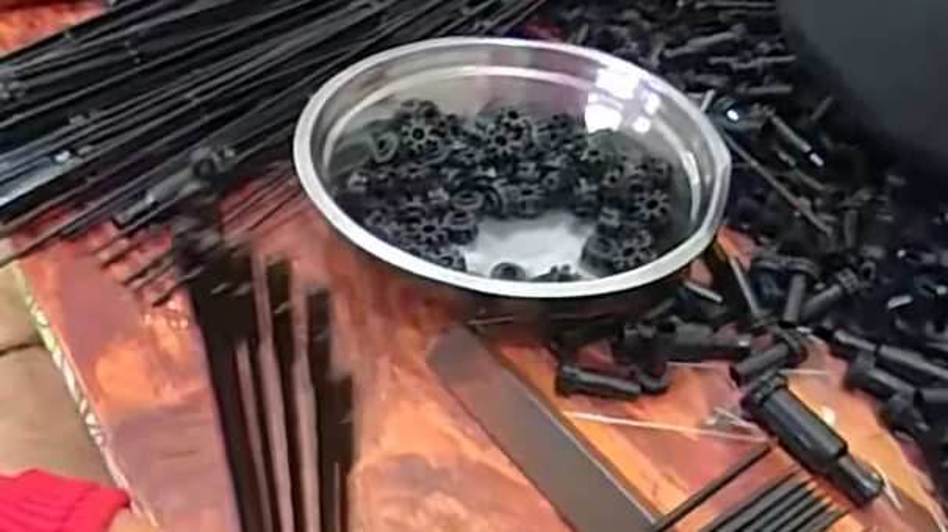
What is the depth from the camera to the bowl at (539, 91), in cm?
48.3
